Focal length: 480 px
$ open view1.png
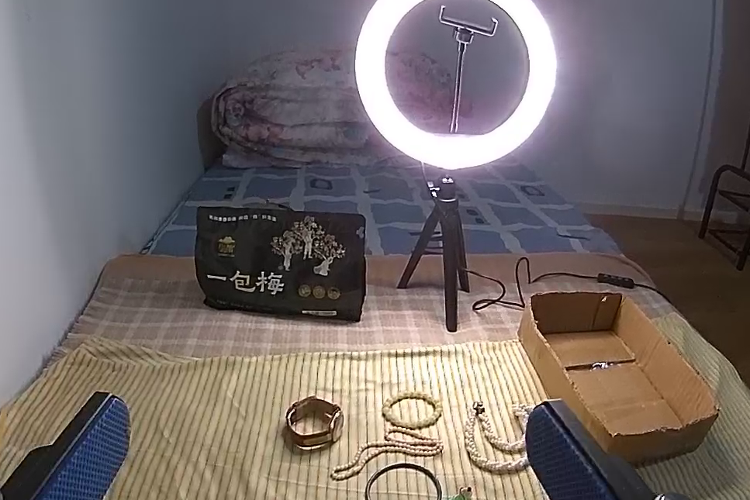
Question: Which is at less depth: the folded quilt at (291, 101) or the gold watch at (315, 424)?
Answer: That would be the gold watch.

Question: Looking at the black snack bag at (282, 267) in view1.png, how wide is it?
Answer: My estimate is 147 mm.

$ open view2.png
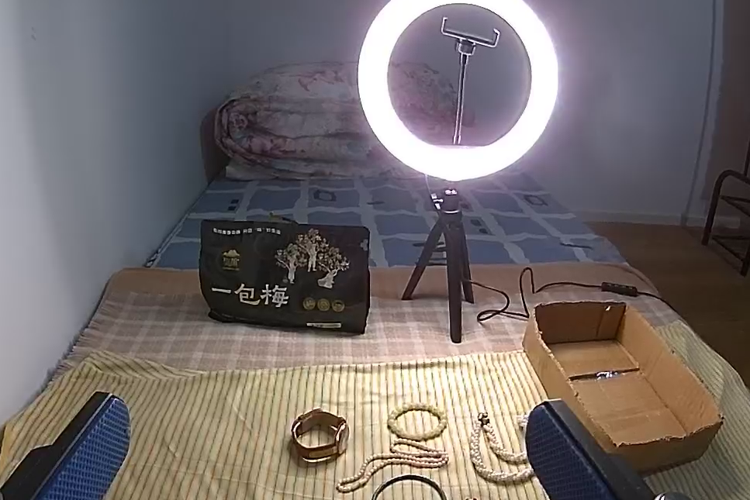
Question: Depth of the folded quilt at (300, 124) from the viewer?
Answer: It's about 1309 mm away.

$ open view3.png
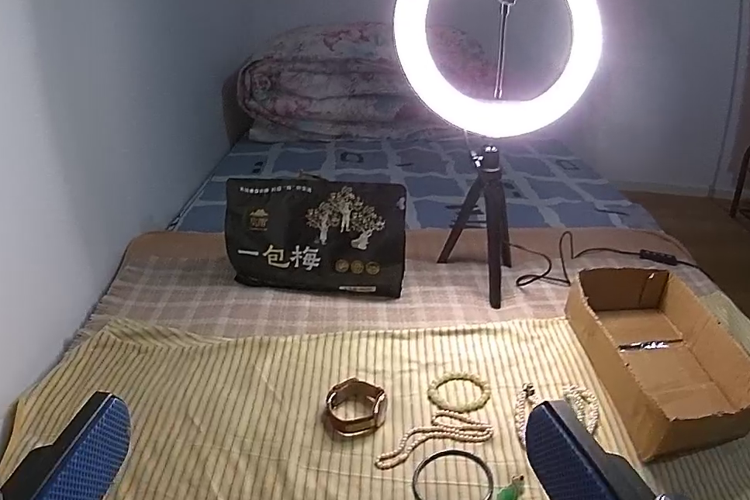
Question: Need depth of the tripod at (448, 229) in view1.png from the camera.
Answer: I'd say 636 mm.

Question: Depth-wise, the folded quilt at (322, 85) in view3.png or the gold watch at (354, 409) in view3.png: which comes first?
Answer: The nearer one is the gold watch.

